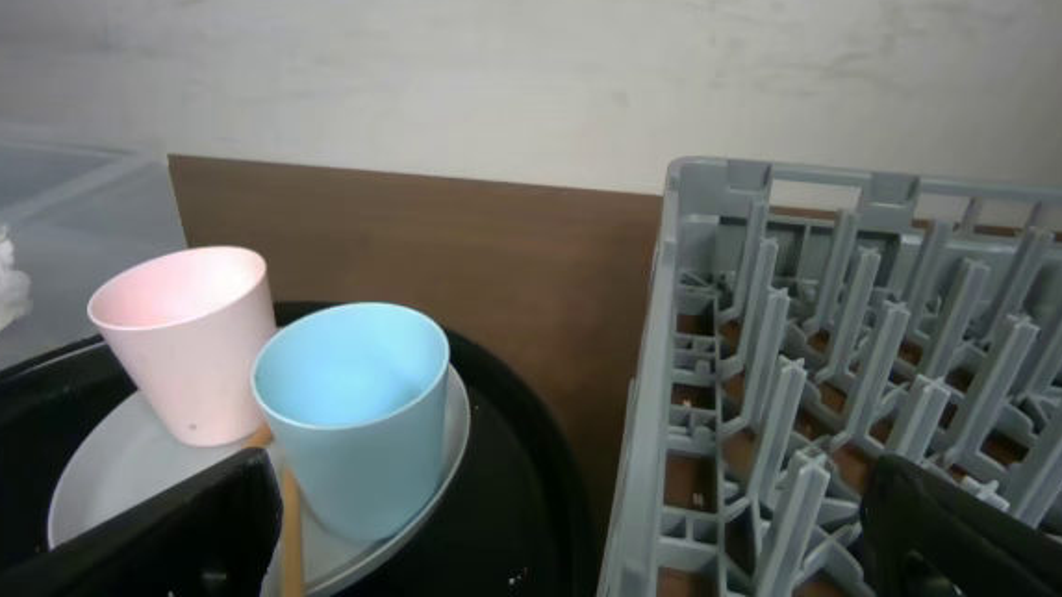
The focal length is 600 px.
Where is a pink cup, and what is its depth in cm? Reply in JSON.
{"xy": [186, 366], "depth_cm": 27.2}
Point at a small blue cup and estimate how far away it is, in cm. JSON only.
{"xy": [351, 368], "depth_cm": 27.8}
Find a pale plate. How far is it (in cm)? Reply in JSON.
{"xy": [128, 464], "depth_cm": 29.5}
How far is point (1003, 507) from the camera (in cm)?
27.2
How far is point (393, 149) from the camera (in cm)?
65.6
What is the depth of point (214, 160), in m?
0.70
